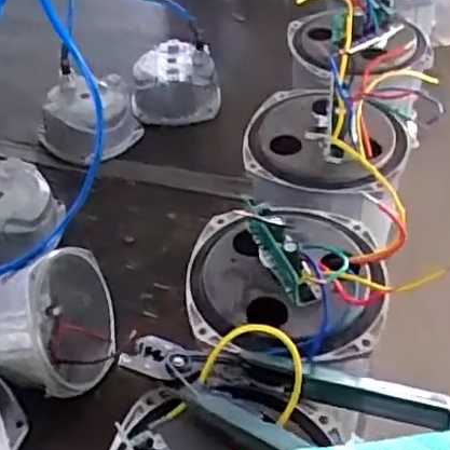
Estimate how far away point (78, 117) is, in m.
0.915
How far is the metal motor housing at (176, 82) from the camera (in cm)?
99.8
